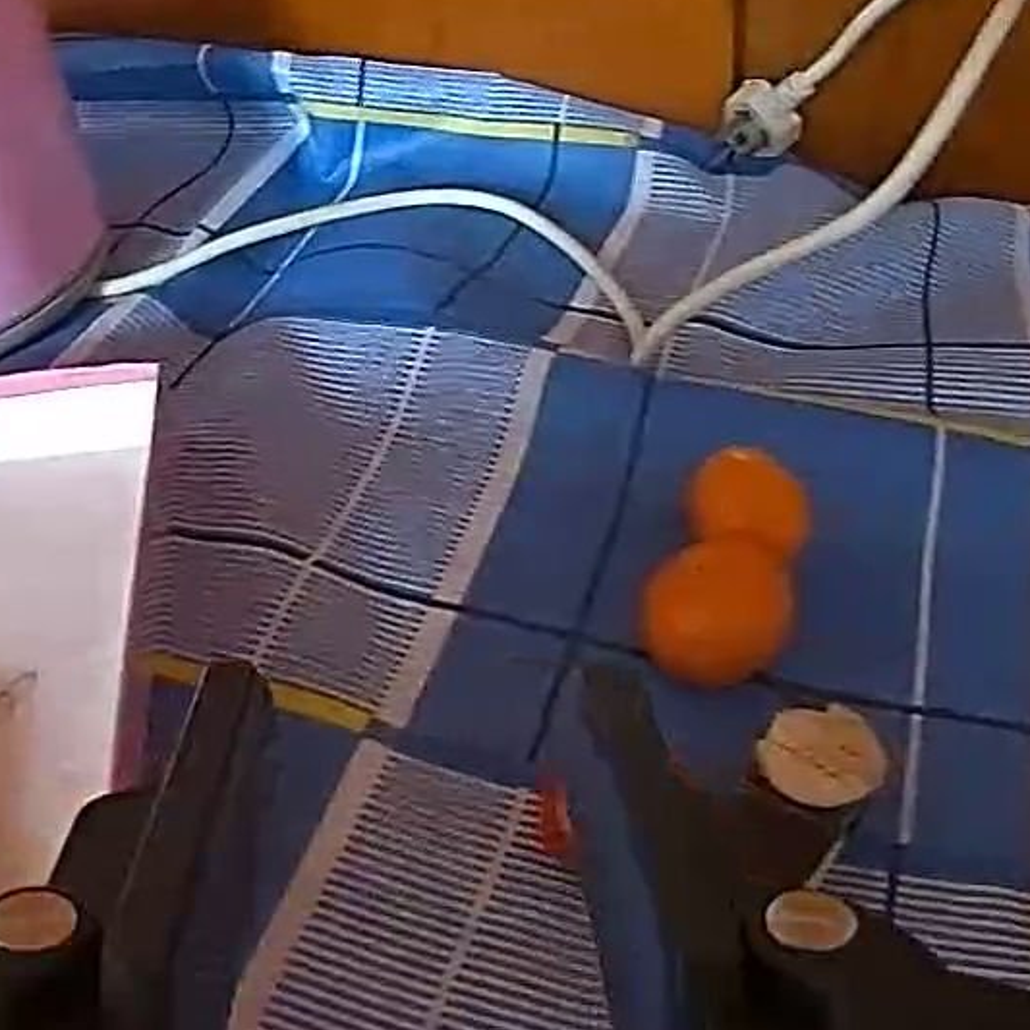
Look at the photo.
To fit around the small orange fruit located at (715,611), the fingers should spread 1.6 inches.
